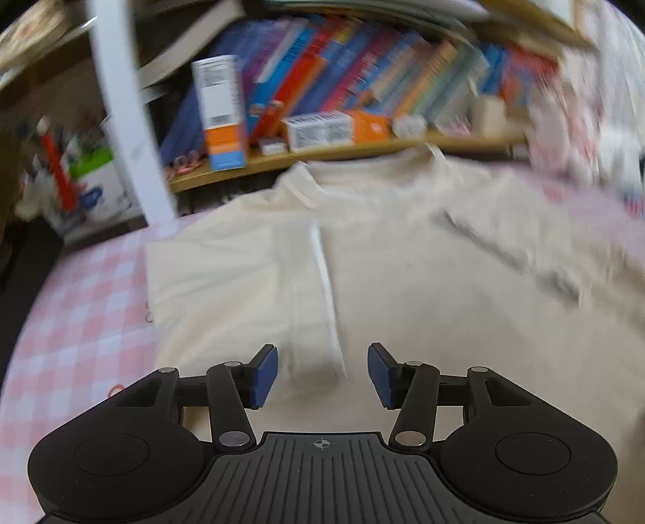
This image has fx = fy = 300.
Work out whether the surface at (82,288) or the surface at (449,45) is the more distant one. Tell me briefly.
The surface at (449,45).
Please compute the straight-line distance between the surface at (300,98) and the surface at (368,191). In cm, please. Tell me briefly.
Roughly 17.7 cm in a straight line.
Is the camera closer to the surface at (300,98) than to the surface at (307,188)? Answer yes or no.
No.
